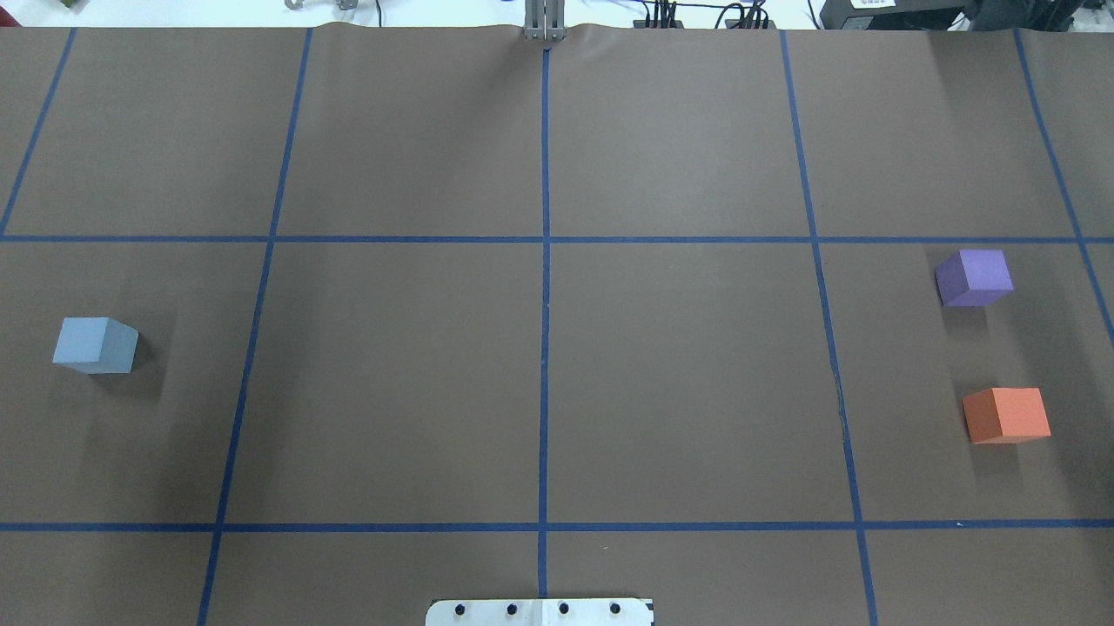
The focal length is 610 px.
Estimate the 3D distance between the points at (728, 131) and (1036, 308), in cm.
50.9
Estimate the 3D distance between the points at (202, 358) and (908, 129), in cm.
111.6
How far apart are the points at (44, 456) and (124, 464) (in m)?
0.099
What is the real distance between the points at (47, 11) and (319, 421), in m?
1.043
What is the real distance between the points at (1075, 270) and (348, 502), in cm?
107.4
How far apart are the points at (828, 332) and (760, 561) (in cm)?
32.5
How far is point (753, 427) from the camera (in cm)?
80.5
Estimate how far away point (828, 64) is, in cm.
102.3
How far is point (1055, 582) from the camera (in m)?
0.745
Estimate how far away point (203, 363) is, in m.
0.826
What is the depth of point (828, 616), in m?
0.729
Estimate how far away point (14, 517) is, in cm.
74.5
